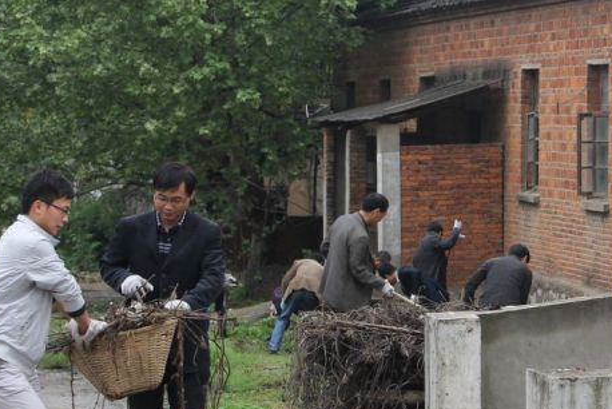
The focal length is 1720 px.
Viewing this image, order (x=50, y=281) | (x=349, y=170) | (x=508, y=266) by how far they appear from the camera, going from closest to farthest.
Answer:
(x=50, y=281) → (x=508, y=266) → (x=349, y=170)

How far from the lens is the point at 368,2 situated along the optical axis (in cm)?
2763

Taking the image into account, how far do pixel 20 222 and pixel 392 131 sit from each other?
16066 millimetres

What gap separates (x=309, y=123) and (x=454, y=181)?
3.30 metres

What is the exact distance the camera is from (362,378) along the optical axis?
953 centimetres

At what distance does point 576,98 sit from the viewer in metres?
21.3

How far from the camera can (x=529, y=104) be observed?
919 inches

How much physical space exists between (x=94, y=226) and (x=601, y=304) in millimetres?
18391

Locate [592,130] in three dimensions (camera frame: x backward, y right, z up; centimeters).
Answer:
(-2117, 356, 92)

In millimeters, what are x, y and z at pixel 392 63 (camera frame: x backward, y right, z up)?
(-27875, 1398, 2290)

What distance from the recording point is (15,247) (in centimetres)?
838

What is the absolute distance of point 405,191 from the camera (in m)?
23.6

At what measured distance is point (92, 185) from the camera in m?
26.6

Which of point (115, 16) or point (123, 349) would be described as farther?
point (115, 16)

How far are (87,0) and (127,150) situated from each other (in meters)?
2.26

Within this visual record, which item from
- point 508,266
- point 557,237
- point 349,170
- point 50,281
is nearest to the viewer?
point 50,281

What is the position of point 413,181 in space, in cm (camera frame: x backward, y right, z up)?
(-2372, 149, 32)

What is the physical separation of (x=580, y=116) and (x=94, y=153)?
7.61 metres

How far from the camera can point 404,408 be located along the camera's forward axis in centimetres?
958

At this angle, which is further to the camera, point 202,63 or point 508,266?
point 202,63

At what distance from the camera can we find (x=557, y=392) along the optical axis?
6.99 m

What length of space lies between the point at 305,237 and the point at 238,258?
2245 millimetres

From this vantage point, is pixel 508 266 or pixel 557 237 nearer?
pixel 508 266
